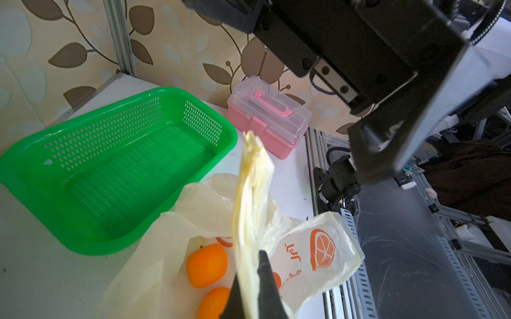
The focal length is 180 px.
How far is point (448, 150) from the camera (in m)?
1.288
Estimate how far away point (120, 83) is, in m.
0.601
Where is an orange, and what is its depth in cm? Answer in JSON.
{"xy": [206, 261], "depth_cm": 29.7}
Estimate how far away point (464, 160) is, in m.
1.040
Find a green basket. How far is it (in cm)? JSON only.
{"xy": [98, 173], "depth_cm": 40.1}
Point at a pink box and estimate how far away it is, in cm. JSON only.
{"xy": [263, 111], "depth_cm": 54.9}
